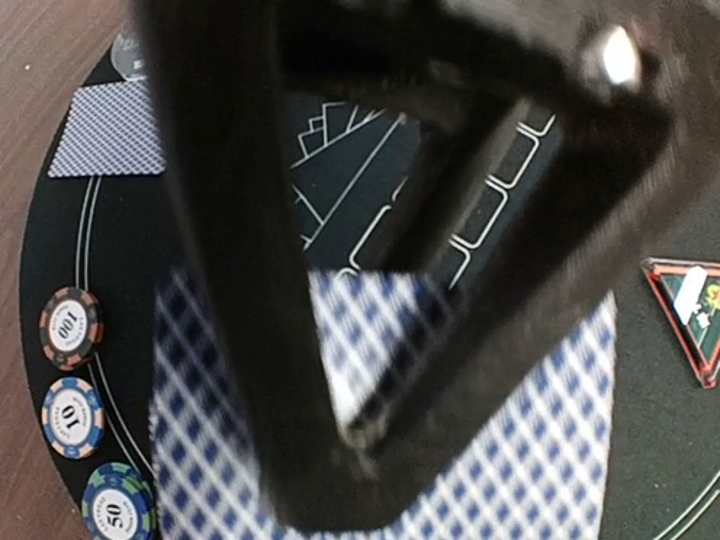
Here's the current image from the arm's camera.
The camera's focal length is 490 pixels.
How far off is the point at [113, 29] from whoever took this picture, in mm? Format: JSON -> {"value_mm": 284}
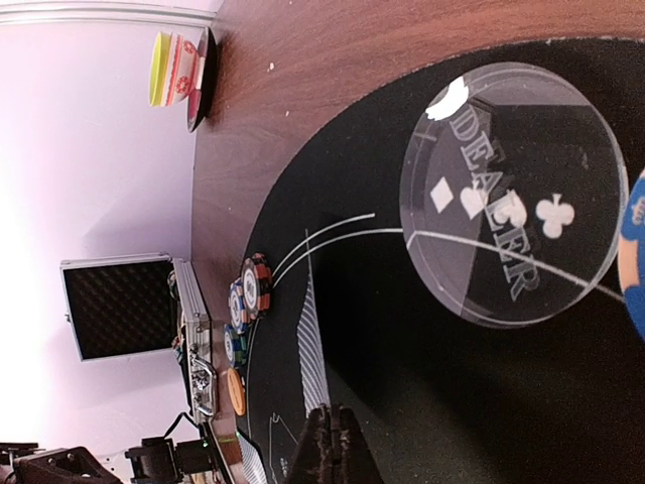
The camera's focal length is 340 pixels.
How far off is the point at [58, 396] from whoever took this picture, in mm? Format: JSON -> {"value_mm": 534}
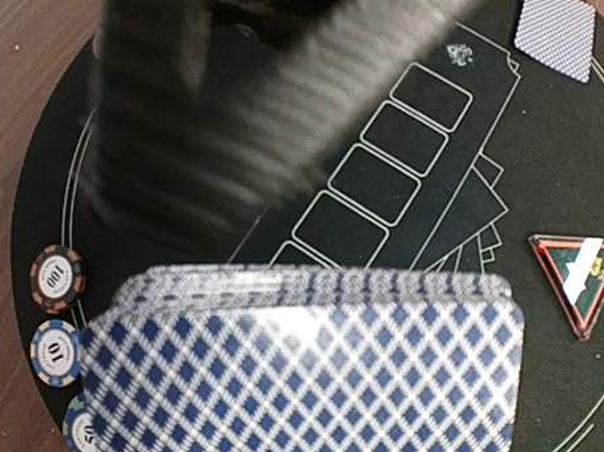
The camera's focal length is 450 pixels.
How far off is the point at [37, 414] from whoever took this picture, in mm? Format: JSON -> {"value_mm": 236}
